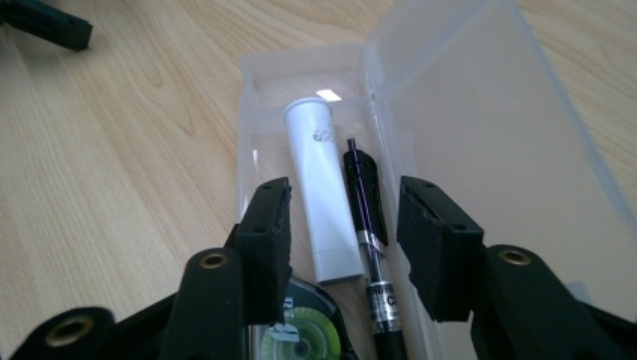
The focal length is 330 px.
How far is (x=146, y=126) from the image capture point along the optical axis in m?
0.197

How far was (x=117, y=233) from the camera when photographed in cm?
16.8

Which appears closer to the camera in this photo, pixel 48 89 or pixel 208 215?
pixel 208 215

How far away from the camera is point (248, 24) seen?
9.10 inches

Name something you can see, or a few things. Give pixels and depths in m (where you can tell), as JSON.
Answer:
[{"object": "pen", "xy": [364, 203], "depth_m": 0.156}, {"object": "clear case", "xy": [481, 128]}, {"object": "white tube", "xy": [323, 186], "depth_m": 0.150}]

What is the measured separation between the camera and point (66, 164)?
7.46 inches

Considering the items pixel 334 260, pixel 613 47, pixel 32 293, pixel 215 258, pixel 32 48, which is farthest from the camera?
pixel 32 48

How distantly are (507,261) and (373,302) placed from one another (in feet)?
0.267

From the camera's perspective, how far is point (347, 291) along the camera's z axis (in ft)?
0.484

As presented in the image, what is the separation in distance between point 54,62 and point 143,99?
8.4 cm

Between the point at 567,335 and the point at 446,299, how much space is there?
0.090 feet

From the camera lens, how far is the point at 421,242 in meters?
0.082

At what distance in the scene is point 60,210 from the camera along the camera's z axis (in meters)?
0.176

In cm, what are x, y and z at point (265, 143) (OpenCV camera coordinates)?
(-3.0, -2.2, 18.6)

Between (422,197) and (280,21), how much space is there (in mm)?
194

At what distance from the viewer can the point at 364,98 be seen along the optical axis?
7.65 inches

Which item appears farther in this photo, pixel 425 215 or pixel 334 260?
pixel 334 260

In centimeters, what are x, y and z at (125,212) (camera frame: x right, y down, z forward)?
(-10.2, 1.7, 17.3)
